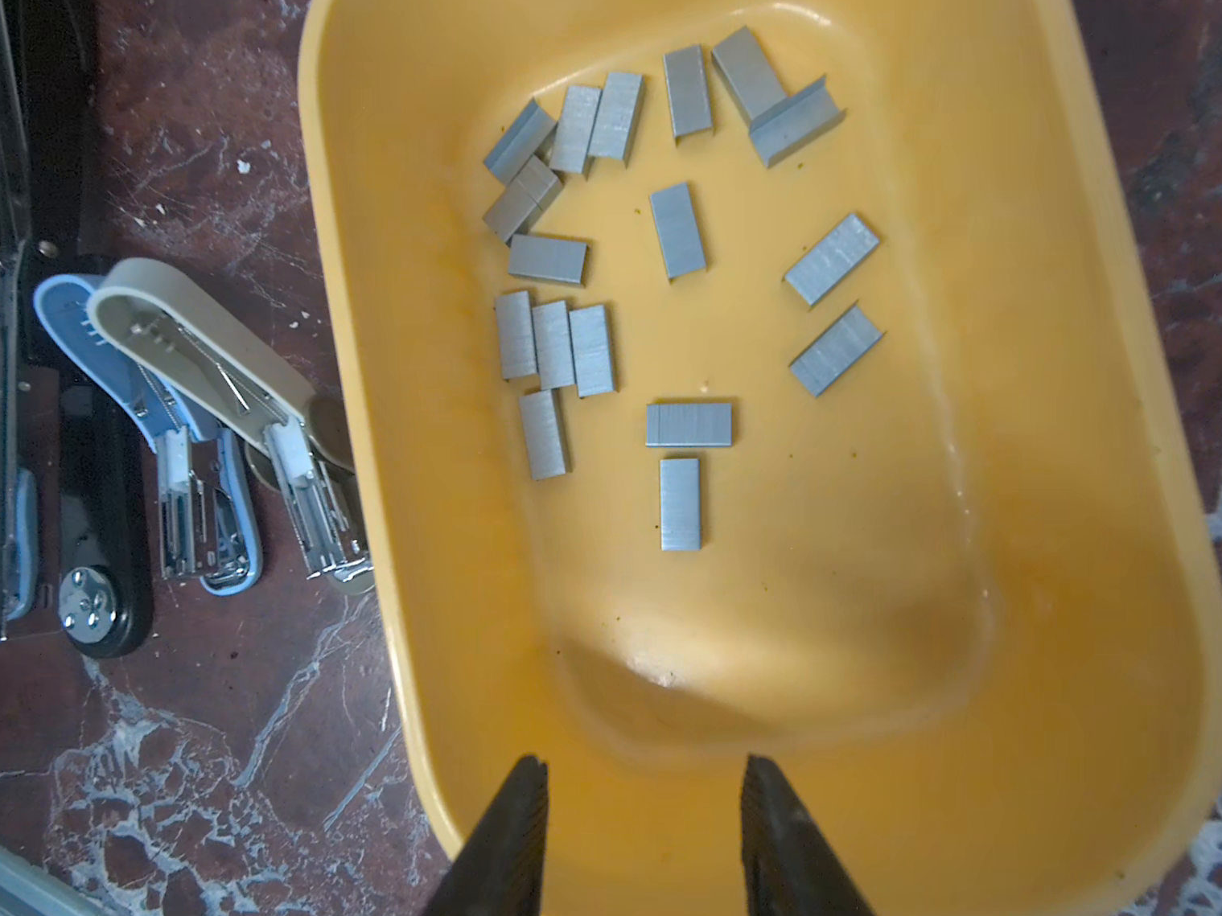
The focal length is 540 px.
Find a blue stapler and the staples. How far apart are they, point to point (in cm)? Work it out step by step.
Blue stapler: at (65, 307), depth ≈ 18.0 cm
Staples: at (675, 227), depth ≈ 17.5 cm
Difference in the image plane ≈ 20.2 cm
Depth difference = 18.0 - 17.5 = 0.5 cm
Straight-line distance = √(difference in the image plane² + depth difference²) = √(20.2² + 0.5²) = 20.2 cm
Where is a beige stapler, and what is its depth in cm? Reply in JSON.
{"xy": [204, 319], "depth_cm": 15.7}
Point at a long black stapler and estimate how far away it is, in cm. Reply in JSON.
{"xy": [96, 478], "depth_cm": 21.7}
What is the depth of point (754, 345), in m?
0.174
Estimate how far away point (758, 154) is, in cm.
17.5
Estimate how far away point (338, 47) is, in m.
0.141
